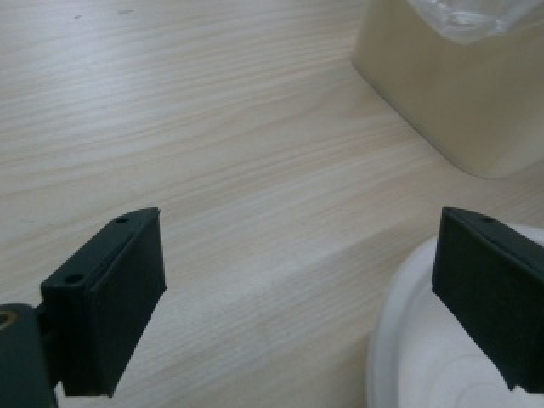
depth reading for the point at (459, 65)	195 millimetres
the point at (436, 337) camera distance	160 millimetres
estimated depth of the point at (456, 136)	214 millimetres
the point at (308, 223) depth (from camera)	185 millimetres
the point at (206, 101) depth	224 millimetres
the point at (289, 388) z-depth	140 millimetres
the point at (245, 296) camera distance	158 millimetres
